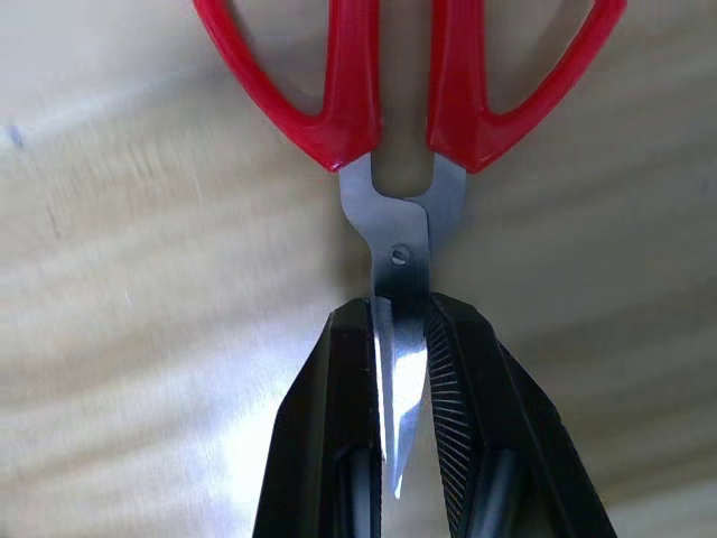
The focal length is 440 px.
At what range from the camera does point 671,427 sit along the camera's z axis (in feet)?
0.387

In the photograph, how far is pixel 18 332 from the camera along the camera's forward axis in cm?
10.9

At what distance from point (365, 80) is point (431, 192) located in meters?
0.027

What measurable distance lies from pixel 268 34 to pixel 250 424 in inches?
3.71

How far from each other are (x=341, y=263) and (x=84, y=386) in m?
0.075

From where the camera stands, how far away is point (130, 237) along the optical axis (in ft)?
0.341

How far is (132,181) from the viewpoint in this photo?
3.97 inches

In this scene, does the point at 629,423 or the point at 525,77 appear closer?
the point at 525,77

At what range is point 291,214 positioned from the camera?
0.334 feet

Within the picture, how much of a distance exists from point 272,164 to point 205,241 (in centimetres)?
2.5

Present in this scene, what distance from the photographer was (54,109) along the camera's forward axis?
0.097 metres

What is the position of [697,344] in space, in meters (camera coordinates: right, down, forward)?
(0.088, 0.018, 0.112)

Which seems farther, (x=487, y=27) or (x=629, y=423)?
(x=629, y=423)

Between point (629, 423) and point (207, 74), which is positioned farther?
point (629, 423)

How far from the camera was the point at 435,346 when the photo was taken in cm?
9.0

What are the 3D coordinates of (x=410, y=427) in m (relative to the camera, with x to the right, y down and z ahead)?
(0.013, 0.038, 0.109)

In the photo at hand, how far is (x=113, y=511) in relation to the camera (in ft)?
0.407

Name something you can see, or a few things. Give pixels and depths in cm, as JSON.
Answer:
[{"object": "scissors", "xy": [356, 101], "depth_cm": 9.1}]
